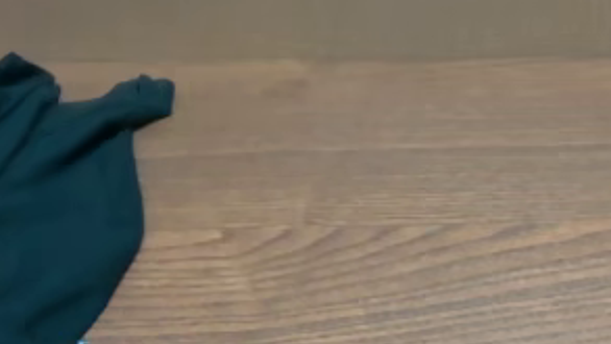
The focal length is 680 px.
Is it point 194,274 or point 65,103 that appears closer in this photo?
point 194,274

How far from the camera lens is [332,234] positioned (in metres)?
0.402

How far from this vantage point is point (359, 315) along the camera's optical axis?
13.55 inches

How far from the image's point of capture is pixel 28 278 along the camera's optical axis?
37.9 centimetres

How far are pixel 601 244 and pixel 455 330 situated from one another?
11.1 cm

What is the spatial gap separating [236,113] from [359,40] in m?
0.141

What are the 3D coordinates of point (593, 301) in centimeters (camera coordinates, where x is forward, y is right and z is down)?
(33.5, 14.8, 6.8)

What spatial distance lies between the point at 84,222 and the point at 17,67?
0.221 meters

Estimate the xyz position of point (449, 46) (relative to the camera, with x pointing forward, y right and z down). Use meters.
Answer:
(0.602, 0.131, -0.114)

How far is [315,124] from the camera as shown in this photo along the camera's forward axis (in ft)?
1.701

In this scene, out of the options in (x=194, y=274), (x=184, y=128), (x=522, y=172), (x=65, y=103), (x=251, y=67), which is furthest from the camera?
(x=251, y=67)

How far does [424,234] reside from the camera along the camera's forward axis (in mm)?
394

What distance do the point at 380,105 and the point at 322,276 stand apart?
0.663ft

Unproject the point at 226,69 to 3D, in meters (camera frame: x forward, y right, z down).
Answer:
(0.611, -0.067, -0.090)

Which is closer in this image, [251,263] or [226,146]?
[251,263]

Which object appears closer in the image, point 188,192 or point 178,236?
point 178,236

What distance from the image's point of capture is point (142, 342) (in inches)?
13.58

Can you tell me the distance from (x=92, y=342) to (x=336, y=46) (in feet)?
1.155

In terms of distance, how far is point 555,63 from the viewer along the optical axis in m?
0.586

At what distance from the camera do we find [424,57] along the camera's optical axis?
2.003 feet

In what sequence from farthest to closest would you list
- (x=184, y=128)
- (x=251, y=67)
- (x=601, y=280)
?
(x=251, y=67) > (x=184, y=128) > (x=601, y=280)

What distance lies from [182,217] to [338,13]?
10.04 inches

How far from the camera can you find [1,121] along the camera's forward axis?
20.75 inches
